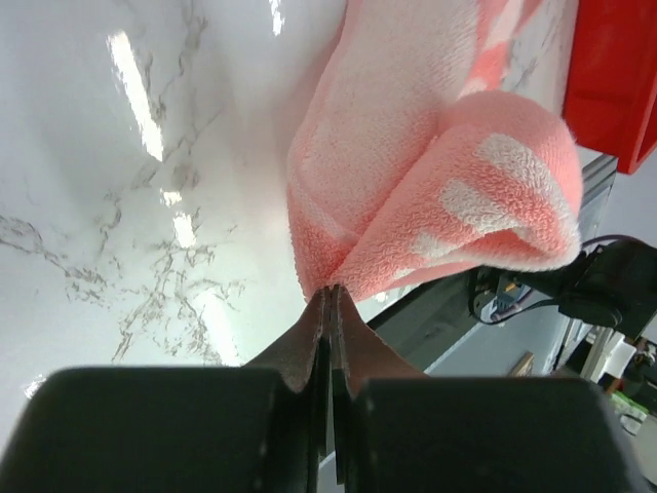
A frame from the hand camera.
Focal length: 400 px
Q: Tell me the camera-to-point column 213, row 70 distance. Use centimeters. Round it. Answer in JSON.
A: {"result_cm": 17}
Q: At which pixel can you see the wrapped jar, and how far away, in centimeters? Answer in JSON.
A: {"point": null, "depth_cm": null}
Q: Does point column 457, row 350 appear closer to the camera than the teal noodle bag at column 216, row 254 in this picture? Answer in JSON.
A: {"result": null}
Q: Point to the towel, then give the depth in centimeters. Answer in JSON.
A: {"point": [431, 175], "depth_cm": 13}
